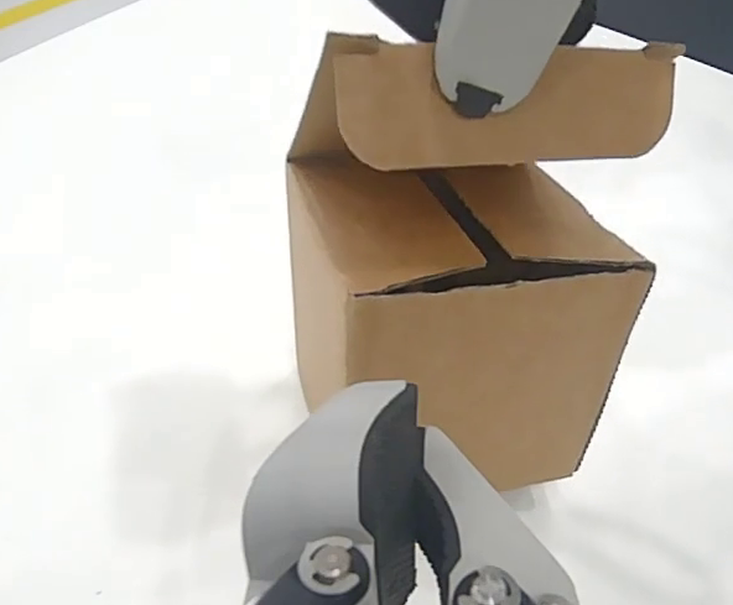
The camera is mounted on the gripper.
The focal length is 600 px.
the carton at (464, 350) camera depth: 0.148m.
depth of the spot at (670, 596): 0.176m.
the spot at (520, 431) depth from viewpoint: 0.165m.
distance from camera to the spot at (651, 514): 0.200m.
est. distance the spot at (670, 596) to the carton at (464, 350): 0.119m.
the spot at (651, 514) ↔ the spot at (209, 114) distance: 0.318m.
